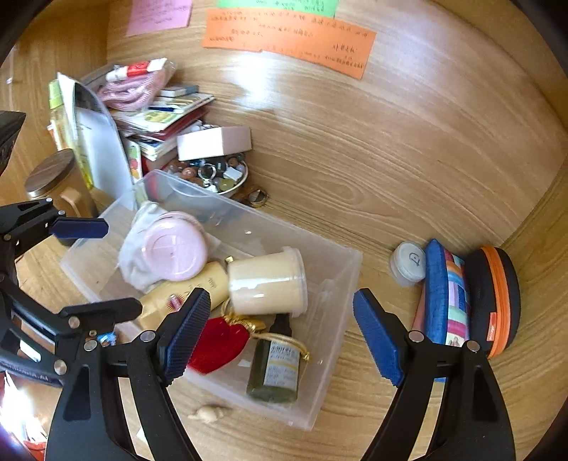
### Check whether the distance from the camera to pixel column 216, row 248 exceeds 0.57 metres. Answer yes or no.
no

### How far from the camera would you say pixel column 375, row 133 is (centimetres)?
21.8 centimetres

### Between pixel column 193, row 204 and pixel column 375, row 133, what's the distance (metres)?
0.232 metres

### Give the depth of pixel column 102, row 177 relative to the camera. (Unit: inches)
10.2 inches

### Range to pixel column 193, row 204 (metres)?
0.248 metres

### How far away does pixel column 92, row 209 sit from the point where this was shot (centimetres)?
24.4 centimetres

